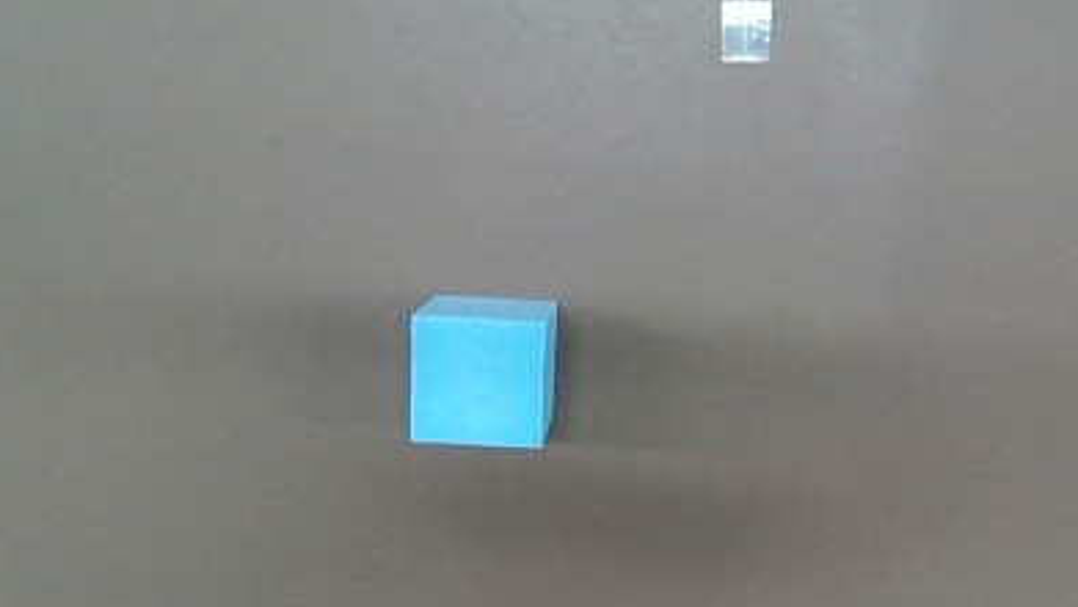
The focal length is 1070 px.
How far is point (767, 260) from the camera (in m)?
0.543
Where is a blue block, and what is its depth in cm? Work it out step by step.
Pixel: (478, 373)
Endpoints: (412, 369), (556, 375)
Span in the image = √((556 − 412)² + (375 − 369)²) = 144 px
Actual span ≈ 6.5 cm
Depth = focal length × actual span / span in the image = 1070 × 6.5 / 144 = 48.3 cm
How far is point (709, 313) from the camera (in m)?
0.548
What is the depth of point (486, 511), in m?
0.565
